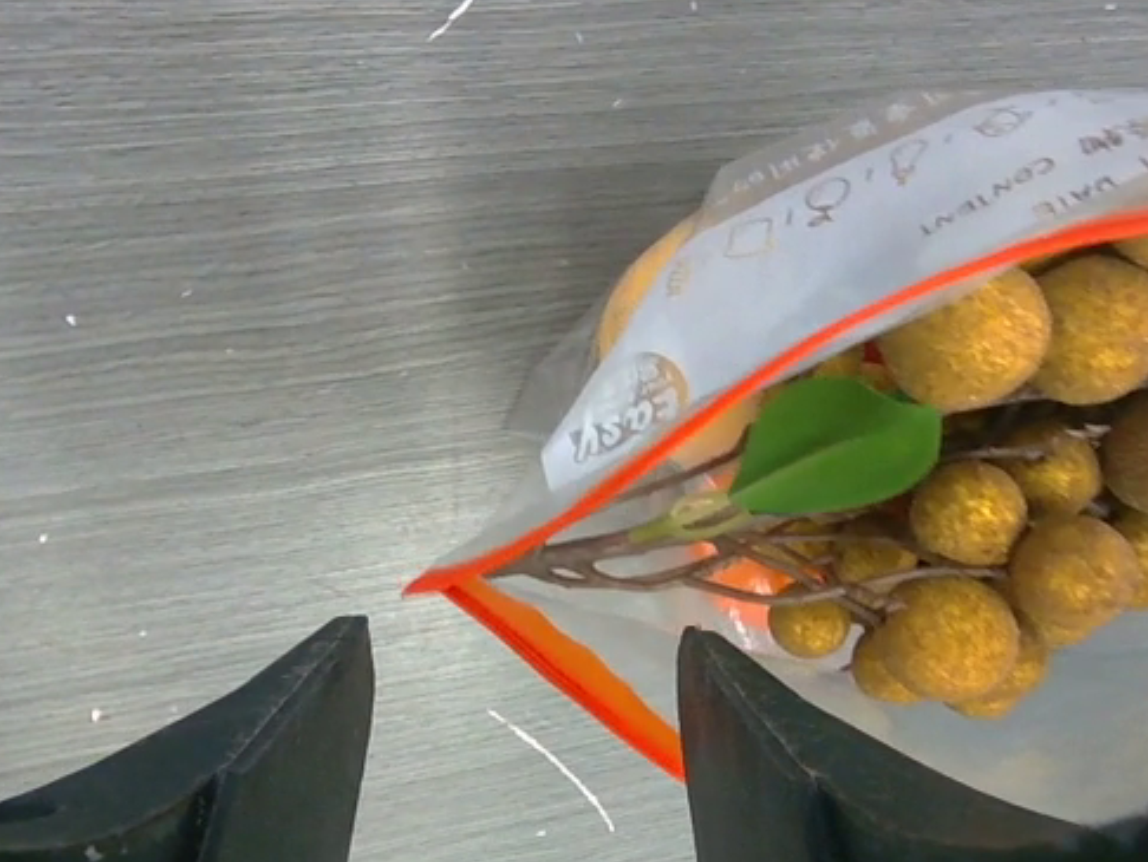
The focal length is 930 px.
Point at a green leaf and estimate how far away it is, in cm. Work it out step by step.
Pixel: (830, 447)
Edges: (746, 441), (937, 456)
Span in the image = √((937 − 746)² + (456 − 441)²) = 192 px
Real span ≈ 3.5 cm
Depth = focal length × real span / span in the image = 930 × 3.5 / 192 = 17.0 cm
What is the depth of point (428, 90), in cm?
30.5
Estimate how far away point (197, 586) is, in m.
0.32
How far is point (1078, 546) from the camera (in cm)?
17.8
